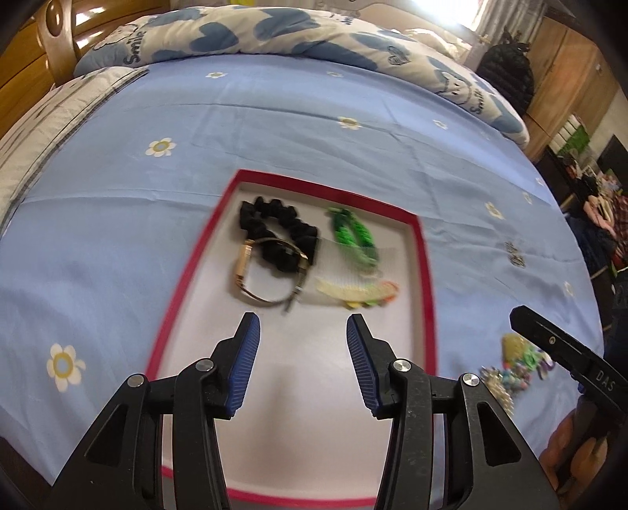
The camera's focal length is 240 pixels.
Q1. Estimate the extra distance from the camera to the red-rimmed tray at (425,270) compared with the gold watch at (245,263). Answer in cm. Roughly is fine.
A1. 3

Q2. Could you estimate how far the surface at (181,255) is from the camera, in cm? Roughly is fine.
A2. 21

Q3. The red-rimmed tray at (425,270) and the gold watch at (245,263): distance, in cm? Roughly is fine.
A3. 17

Q4. Tell me the depth offset from the surface at (459,393) to the surface at (247,439). Answer in cm. Roughly is fine.
A4. 7

Q5. Estimate how far from the lens the surface at (163,81) is. Answer in cm. Roughly is fine.
A5. 40

Q6. what is distance of the surface at (388,137) to the camera
Answer in cm. Roughly is fine.
A6. 39

